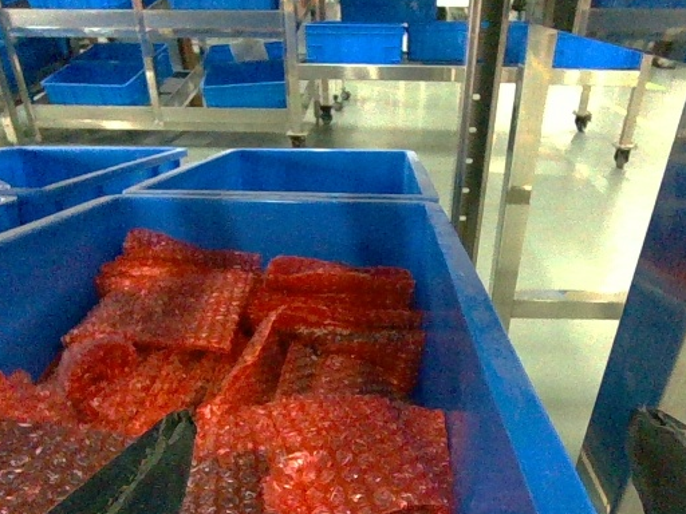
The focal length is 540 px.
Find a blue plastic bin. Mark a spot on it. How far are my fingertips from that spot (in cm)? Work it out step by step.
Where the fingertips would meet: at (405, 434), depth ≈ 10.1 cm
Blue plastic bin: at (318, 173), depth ≈ 98.5 cm
Forward = object depth - fingertip depth = 98.5 - 10.1 = 88.4 cm
Right of the fingertips ≈ -8.1 cm
Down from the fingertips ≈ -27.9 cm
Distance = √(forward² + right² + down²) = √(88.4² + (-8.1)² + (-27.9)²) = 93.1 cm
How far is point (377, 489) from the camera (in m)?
0.245
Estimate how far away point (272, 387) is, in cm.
37.2
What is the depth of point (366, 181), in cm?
98.8
